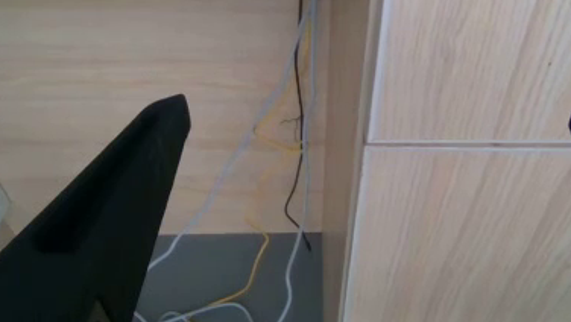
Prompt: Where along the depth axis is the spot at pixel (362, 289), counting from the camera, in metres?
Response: Roughly 0.504 m.

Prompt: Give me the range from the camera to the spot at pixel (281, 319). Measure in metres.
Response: Roughly 1.089 m.

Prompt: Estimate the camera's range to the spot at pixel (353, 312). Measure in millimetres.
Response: Roughly 538 mm.

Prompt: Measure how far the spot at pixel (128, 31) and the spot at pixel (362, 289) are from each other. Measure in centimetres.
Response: Roughly 59.0 cm.

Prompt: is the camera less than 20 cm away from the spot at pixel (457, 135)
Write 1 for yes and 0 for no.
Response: 0

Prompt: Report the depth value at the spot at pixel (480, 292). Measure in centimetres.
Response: Roughly 50.5 cm.

